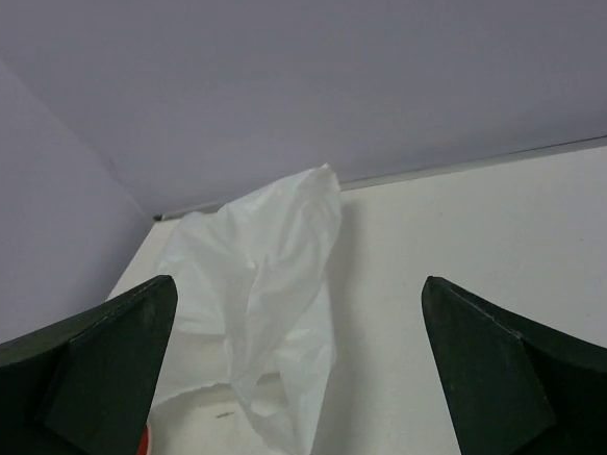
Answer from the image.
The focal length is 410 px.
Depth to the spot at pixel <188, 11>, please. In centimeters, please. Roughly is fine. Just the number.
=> 61
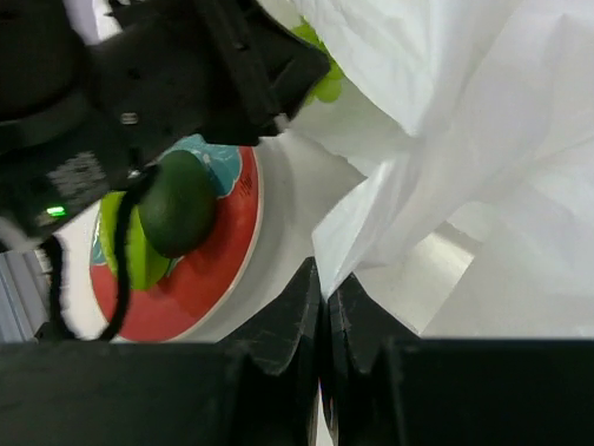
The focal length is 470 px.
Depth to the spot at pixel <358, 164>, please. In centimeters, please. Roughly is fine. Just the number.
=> 33
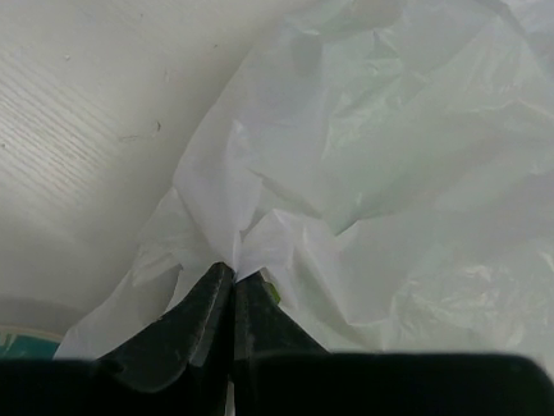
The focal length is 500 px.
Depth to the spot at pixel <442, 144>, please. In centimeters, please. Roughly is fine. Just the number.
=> 26
